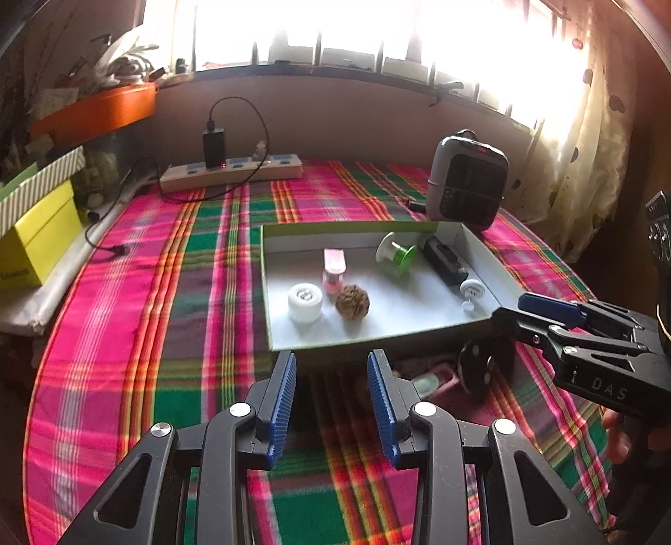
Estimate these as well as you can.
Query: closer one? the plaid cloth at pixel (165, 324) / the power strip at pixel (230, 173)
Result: the plaid cloth
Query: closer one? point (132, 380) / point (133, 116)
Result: point (132, 380)
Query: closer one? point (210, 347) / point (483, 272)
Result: point (210, 347)
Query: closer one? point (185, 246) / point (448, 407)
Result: point (448, 407)
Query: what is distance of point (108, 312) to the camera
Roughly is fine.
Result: approximately 0.19 metres
